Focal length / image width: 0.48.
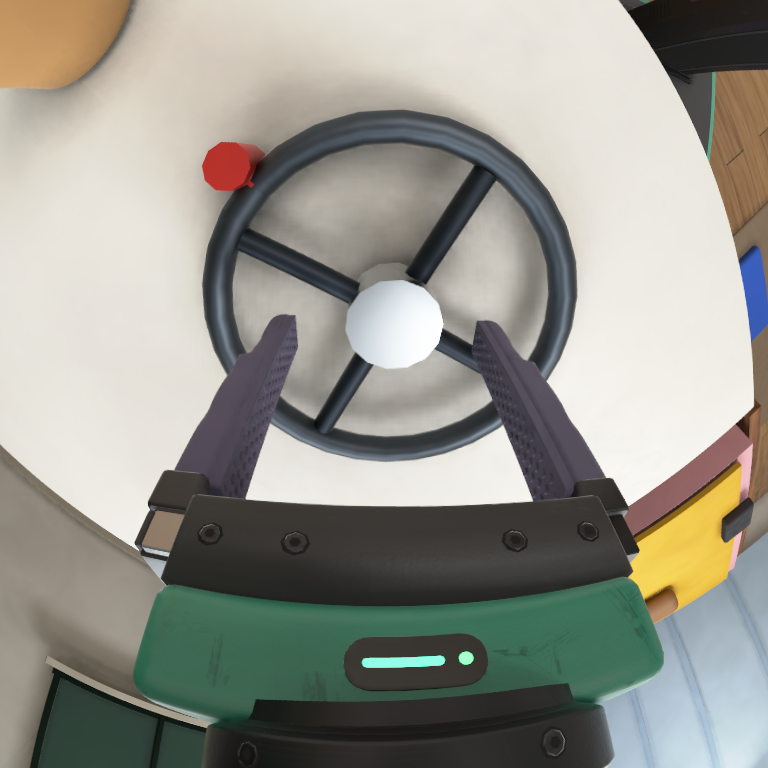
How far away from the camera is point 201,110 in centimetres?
13.5

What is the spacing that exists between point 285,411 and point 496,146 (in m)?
0.170

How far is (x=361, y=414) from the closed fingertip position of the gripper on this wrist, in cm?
8.6

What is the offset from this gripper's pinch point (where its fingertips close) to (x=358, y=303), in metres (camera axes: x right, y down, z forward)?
(-0.012, -0.012, -0.009)

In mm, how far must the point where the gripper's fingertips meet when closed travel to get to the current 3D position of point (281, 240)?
75

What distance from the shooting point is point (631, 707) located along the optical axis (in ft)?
4.997

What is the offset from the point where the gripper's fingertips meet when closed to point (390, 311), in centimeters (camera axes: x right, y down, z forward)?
(0.2, -0.9, -0.7)

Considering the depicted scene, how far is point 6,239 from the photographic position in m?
0.153

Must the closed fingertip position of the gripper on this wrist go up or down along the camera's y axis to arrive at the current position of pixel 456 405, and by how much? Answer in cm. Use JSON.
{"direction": "down", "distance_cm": 3.7}

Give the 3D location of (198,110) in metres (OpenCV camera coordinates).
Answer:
(-0.094, -0.138, 0.135)

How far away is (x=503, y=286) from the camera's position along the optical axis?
7.63 inches

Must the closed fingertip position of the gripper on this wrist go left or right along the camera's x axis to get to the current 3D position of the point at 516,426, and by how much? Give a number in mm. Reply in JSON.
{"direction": "right", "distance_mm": 42}

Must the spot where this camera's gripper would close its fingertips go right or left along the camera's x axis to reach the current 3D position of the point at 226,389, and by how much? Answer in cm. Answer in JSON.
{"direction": "left", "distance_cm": 5.0}

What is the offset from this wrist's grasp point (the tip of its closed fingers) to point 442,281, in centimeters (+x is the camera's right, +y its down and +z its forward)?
(3.0, -3.2, 2.6)

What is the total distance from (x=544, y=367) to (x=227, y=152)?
0.602 feet

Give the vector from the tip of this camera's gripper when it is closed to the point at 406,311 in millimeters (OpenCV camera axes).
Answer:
(9, -9, -6)

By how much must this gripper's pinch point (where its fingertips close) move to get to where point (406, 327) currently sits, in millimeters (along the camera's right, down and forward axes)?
(9, -2, -2)

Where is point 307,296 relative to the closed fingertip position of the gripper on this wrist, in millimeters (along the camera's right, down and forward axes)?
(-43, -24, 29)

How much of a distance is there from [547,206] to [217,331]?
6.55 inches

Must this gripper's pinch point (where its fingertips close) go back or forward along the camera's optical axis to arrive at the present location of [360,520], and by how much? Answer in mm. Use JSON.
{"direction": "back", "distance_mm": 106}
